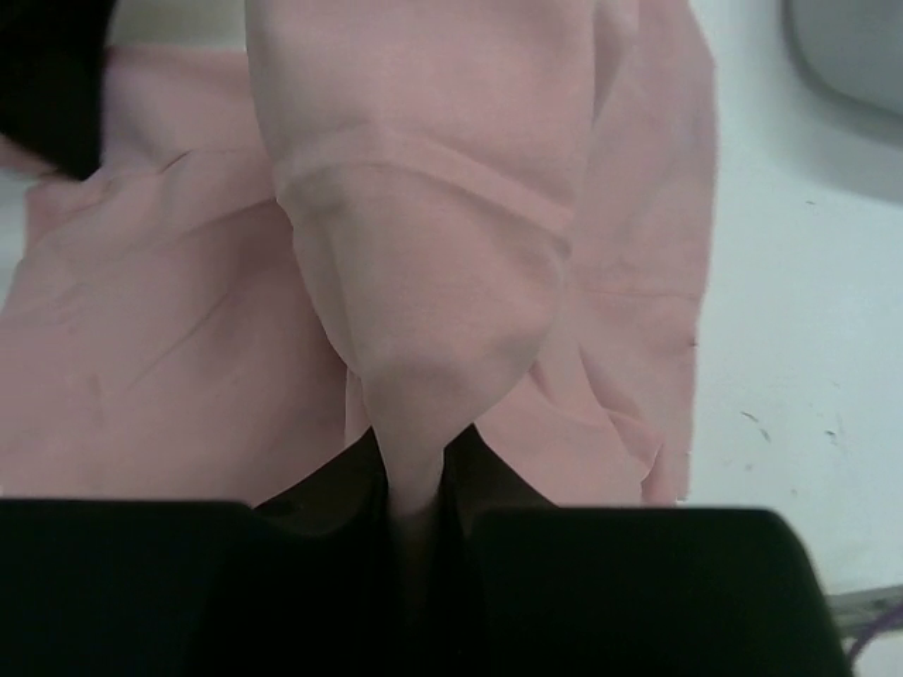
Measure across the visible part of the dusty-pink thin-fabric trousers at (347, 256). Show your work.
Real span: about 37.3 cm
Opposite edges: (24, 256), (707, 256)
Apparent span = 707 - 24 = 683 px
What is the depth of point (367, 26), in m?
0.124
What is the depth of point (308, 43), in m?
0.124
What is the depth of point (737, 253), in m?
0.374
